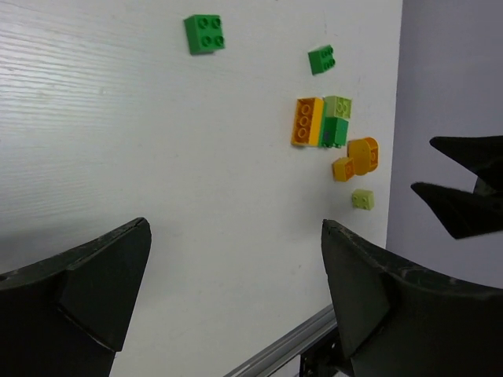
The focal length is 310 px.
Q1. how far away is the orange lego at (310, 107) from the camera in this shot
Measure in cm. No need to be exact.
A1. 42 cm.

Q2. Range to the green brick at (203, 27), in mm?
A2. 293 mm.

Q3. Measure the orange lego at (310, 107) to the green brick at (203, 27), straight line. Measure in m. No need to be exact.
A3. 0.18 m.

